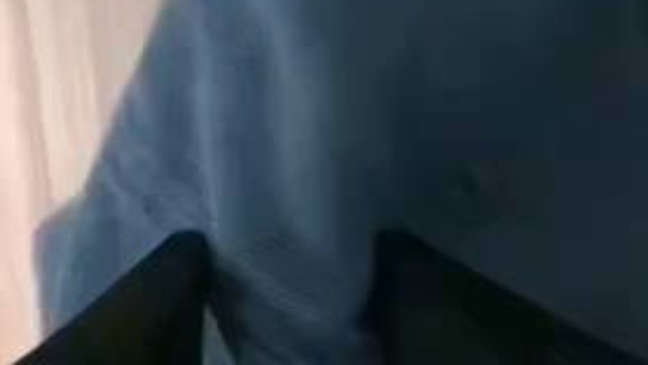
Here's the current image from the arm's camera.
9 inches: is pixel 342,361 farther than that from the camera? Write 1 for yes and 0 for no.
0

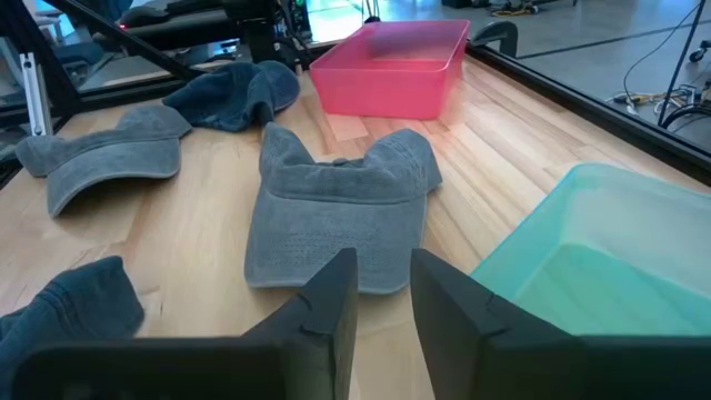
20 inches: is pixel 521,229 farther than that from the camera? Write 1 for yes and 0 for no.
0

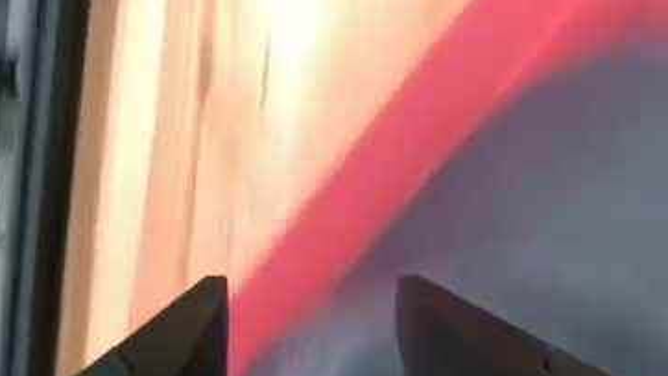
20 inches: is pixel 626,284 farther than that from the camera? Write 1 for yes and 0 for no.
0

